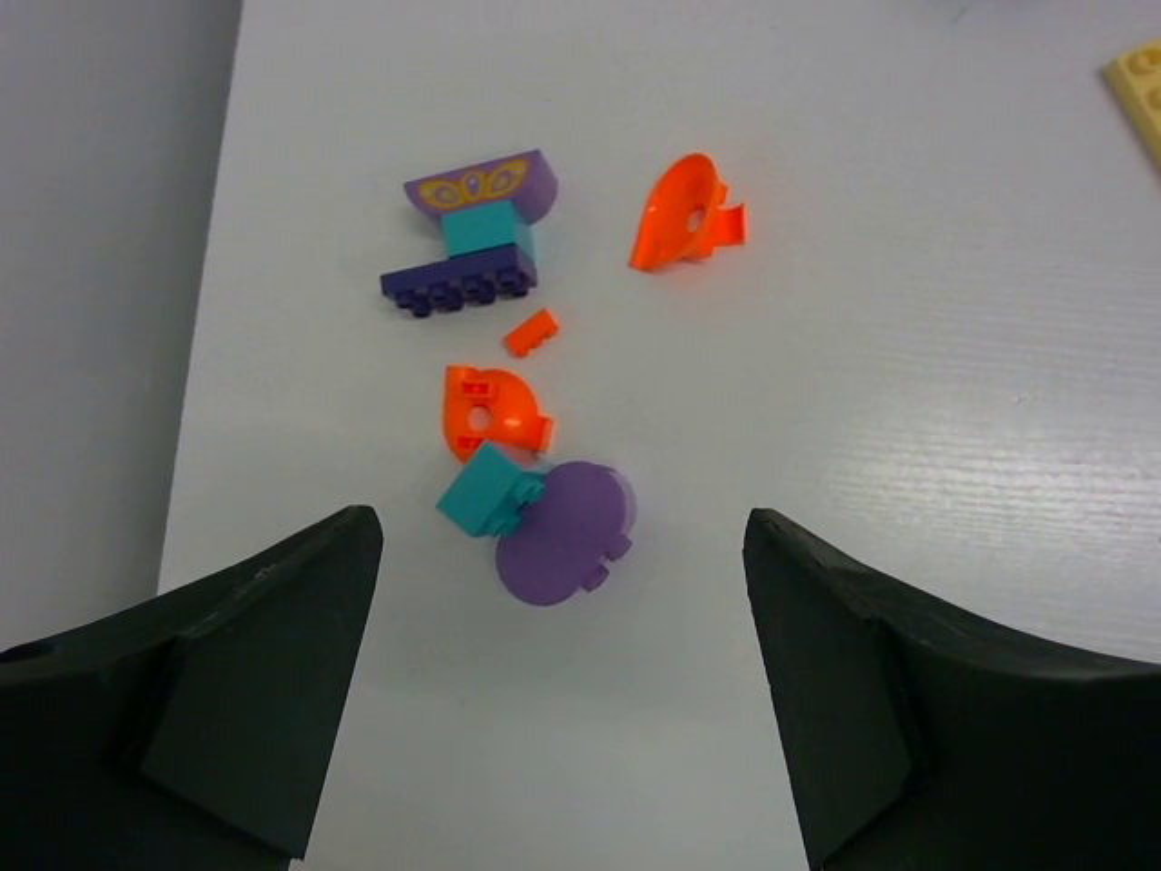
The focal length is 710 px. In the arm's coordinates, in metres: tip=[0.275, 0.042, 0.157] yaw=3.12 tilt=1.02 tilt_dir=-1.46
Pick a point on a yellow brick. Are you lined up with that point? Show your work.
Yellow brick: pixel (1134, 73)
Going straight down, the gripper lands at: (653, 527)
Error right in the image ≈ 0.192 m
Error up in the image ≈ 0.175 m
Image right, in the arm's axes = (cos(yaw), sin(yaw)) = (cos(3.12), sin(3.12)) = (-1.000, 0.022)
Image up, in the arm's axes = (-sin(yaw), cos(yaw)) = (-0.022, -1.000)
Move = error right * image right + error up * image up = 0.192 * (-1.000, 0.022) + 0.175 * (-0.022, -1.000) = (-0.196, -0.171) m
New position = tip + move = (0.275, 0.042) + (-0.196, -0.171) = (0.079, -0.129) m
Distance to move = sqrt((-0.196)^2 + (-0.171)^2) = 0.260 m
Lined up (within 0.02 m)? 0.260 >= 0.02, so no
